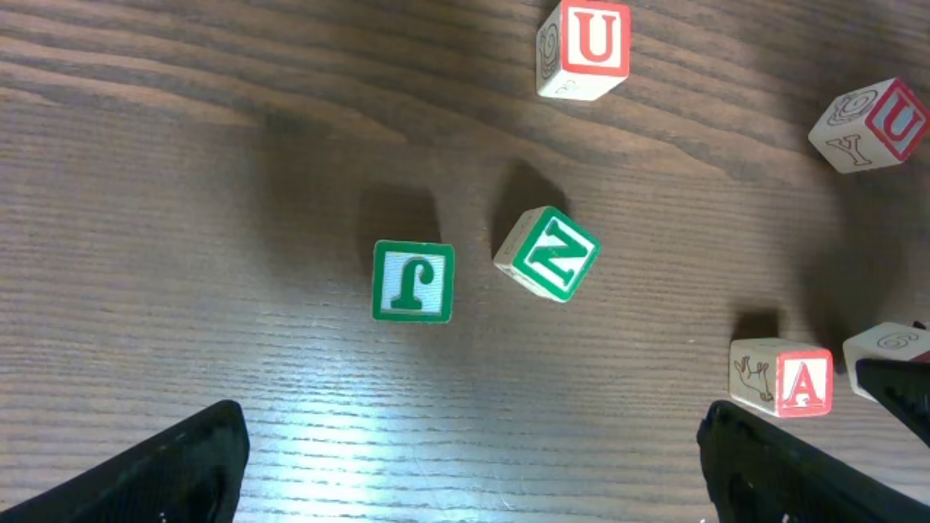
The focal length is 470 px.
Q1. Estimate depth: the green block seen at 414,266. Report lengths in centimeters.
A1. 17.8

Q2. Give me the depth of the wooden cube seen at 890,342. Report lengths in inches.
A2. 8.9

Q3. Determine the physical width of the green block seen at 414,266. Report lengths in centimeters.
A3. 2.9

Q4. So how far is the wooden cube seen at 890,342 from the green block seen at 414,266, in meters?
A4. 0.231

